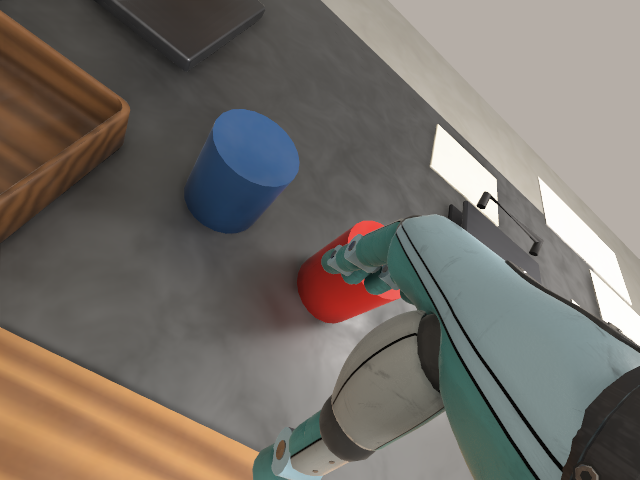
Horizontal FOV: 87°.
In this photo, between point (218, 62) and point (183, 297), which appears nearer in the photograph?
point (183, 297)

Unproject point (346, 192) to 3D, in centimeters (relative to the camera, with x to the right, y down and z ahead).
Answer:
(3.7, -6.6, 47.4)

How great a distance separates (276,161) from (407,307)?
264mm

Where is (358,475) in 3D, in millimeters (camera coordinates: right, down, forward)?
(35, 216, 311)

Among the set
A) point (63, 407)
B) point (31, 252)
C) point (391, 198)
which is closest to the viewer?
point (63, 407)

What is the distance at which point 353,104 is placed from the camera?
0.585 meters

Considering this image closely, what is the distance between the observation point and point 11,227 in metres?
0.233

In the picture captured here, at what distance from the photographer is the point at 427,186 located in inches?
23.91

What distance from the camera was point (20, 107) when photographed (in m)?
0.278

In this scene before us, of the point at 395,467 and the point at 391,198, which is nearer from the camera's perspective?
the point at 395,467

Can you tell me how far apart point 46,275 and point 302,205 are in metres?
0.255

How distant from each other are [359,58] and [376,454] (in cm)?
66.4

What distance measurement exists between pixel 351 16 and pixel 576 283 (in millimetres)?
2578

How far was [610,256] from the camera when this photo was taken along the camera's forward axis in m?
1.048

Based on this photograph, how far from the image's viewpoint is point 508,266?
0.333 feet

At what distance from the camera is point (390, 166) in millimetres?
567

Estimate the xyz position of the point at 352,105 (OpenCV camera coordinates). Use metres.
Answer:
(0.056, -0.231, 0.582)

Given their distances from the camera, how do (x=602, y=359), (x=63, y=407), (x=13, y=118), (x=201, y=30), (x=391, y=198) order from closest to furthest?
(x=602, y=359) → (x=63, y=407) → (x=13, y=118) → (x=201, y=30) → (x=391, y=198)

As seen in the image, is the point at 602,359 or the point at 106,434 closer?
the point at 602,359

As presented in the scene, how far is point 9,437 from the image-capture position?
19.8 centimetres

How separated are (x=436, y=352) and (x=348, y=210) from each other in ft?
1.238

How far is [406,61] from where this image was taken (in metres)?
2.833

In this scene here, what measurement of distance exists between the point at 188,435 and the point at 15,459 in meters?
0.096
